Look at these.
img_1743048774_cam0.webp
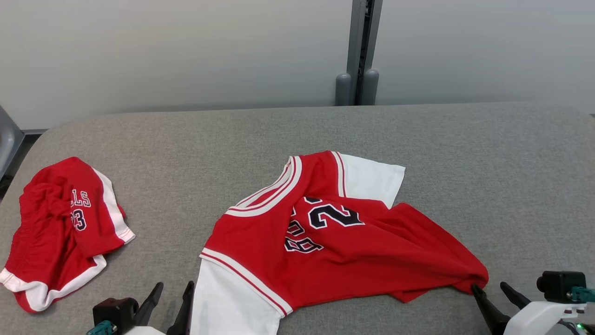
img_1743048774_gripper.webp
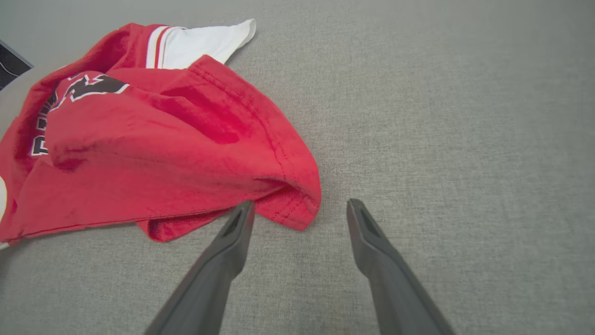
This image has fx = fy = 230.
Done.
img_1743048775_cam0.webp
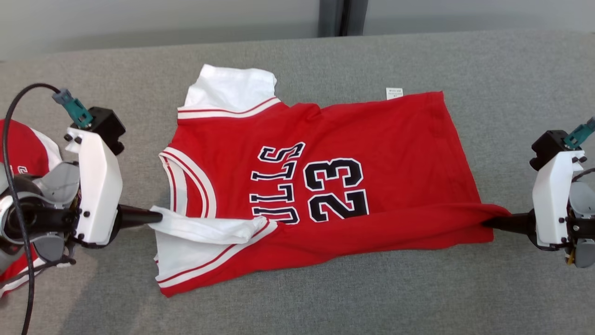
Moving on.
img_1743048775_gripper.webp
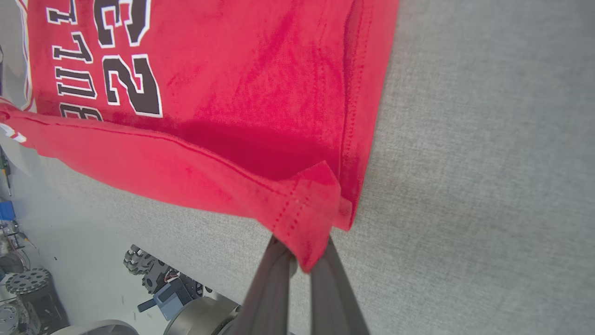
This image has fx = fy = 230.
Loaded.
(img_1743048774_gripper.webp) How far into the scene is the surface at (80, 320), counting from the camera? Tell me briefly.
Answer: Estimated at 14.1 centimetres.
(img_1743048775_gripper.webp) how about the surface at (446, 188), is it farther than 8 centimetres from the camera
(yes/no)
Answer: yes
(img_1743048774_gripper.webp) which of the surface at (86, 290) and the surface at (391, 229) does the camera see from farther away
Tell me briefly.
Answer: The surface at (86, 290), it's more distant.
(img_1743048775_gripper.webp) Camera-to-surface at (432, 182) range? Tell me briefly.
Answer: Around 11.9 centimetres.
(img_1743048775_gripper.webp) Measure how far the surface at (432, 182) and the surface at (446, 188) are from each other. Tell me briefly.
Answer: Roughly 0.8 centimetres in a straight line.
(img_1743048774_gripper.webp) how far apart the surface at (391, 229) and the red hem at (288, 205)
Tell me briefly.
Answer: I'd say 5.9 centimetres.
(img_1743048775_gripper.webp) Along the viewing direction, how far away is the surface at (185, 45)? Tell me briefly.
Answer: Close to 13.3 centimetres.
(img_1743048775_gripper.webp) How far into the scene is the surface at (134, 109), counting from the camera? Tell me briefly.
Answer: It's roughly 16.4 centimetres from the lens.
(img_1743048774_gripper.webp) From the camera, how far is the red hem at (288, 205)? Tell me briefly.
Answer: Estimated at 13.2 centimetres.
